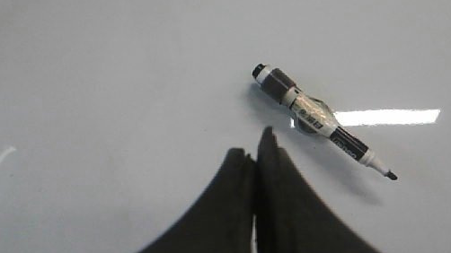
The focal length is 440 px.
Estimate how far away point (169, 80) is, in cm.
37.5
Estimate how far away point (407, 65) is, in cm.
37.5
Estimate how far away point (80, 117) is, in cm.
37.0
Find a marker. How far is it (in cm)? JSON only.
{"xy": [314, 116], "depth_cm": 34.2}
